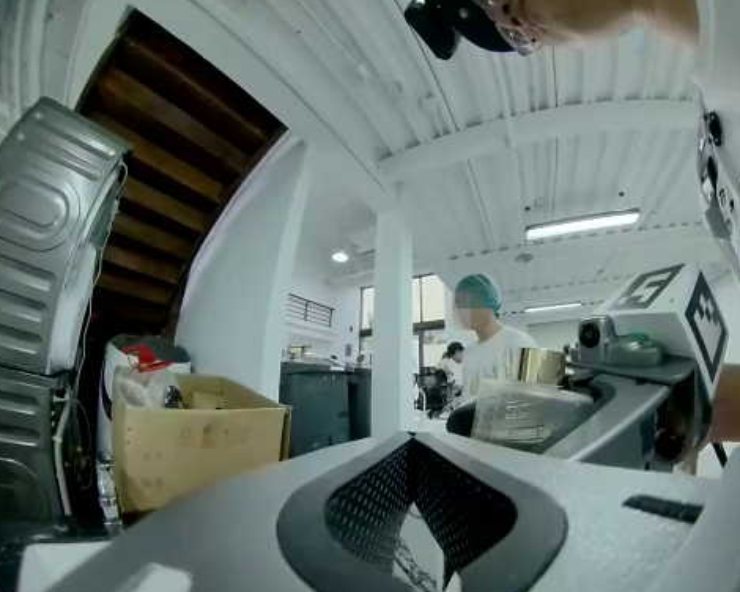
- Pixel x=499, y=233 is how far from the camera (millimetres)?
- I'd say 2595 millimetres.
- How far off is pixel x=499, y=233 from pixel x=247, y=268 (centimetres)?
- The distance is about 264.6 centimetres.
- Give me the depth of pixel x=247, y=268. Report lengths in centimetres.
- The depth is 137.7 centimetres.
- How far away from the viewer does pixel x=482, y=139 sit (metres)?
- 1.353 metres from the camera.
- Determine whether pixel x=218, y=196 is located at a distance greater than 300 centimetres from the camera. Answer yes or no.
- no
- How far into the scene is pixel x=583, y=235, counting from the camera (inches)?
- Close to 91.3 inches.
